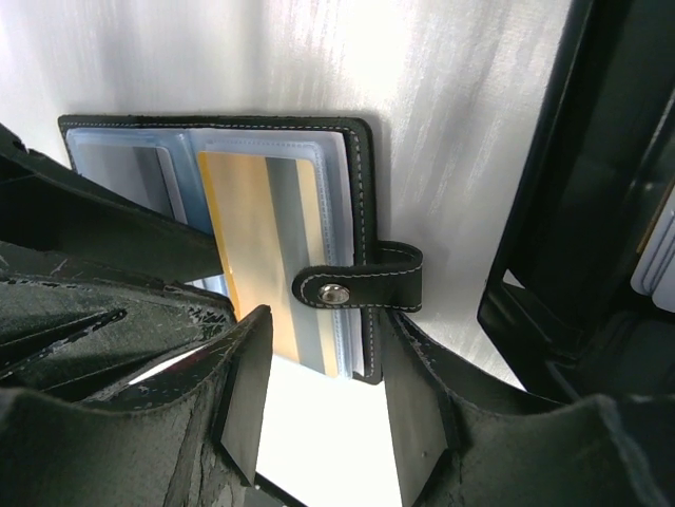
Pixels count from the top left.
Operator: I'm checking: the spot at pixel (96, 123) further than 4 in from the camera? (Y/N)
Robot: Y
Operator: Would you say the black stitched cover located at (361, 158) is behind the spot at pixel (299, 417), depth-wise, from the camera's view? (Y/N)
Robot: N
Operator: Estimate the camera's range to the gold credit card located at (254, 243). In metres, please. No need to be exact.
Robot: 0.15 m
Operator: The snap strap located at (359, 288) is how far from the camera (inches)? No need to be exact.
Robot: 5 in
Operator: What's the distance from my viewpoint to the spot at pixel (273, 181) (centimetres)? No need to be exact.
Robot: 14 cm
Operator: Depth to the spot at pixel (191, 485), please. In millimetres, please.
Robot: 64 mm
